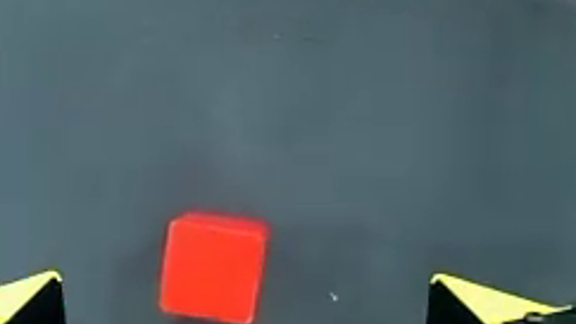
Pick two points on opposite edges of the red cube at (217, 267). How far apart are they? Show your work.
True size ≈ 3.1 cm
Opposite edges: (163, 259), (262, 275)
Apparent size = √((262 - 163)² + (275 - 259)²) = 100 px
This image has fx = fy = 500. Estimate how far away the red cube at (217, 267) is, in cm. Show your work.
Depth = focal length · true size / apparent size = 500 · 3.1 / 100 = 15.5 cm
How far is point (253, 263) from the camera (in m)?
0.148
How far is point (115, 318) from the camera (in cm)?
18.0
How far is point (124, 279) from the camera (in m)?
0.181
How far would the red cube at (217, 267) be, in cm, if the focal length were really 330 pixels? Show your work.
Depth = focal length · true size / apparent size = 330 · 3.1 / 100 = 10.2 cm
